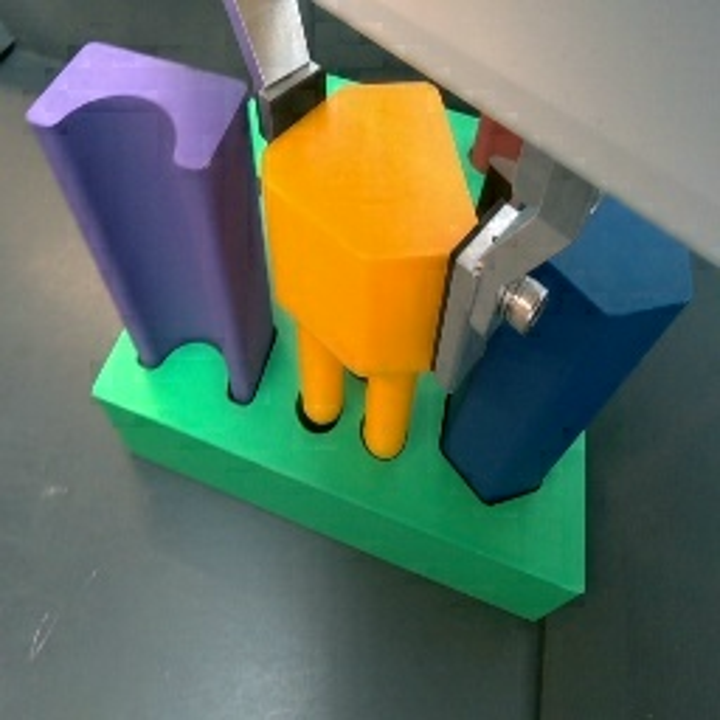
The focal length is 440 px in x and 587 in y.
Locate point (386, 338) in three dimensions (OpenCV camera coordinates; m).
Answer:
(0.011, -0.005, 0.133)

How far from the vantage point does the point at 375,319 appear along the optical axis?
0.417ft

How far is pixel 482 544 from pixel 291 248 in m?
0.124

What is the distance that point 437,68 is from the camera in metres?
0.075

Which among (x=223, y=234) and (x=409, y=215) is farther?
(x=223, y=234)

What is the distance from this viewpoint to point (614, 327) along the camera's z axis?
4.50 inches

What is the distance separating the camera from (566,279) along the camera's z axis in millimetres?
116

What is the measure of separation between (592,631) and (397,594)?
0.293 feet

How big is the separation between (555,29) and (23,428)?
11.57 inches

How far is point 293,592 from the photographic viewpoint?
0.221 m

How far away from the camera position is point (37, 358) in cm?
26.8

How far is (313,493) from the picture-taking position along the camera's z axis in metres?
0.198

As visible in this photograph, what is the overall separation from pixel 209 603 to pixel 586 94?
221 millimetres

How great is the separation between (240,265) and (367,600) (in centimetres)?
14.0

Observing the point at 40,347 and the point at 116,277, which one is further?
the point at 40,347

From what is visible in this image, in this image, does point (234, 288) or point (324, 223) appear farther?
point (234, 288)

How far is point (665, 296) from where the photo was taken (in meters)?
0.115

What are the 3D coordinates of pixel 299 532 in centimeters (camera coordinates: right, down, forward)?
(-2.8, 6.9, 23.3)

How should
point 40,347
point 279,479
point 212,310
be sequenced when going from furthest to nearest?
point 40,347, point 279,479, point 212,310

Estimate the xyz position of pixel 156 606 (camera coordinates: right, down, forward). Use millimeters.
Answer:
(-97, 91, 215)

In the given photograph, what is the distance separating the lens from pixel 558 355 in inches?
5.05

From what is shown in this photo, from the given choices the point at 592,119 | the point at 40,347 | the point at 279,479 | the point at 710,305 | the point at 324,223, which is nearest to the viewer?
the point at 592,119

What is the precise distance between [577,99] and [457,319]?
0.058m
